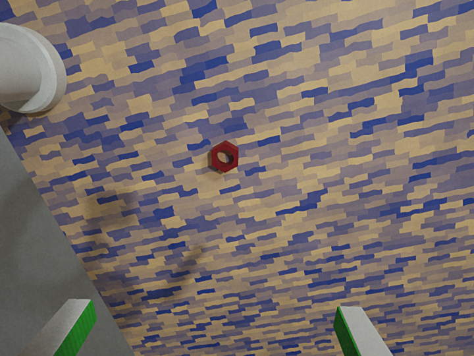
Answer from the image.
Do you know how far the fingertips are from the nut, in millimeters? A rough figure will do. 221
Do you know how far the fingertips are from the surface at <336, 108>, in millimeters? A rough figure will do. 266
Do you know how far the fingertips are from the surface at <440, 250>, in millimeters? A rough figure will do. 398
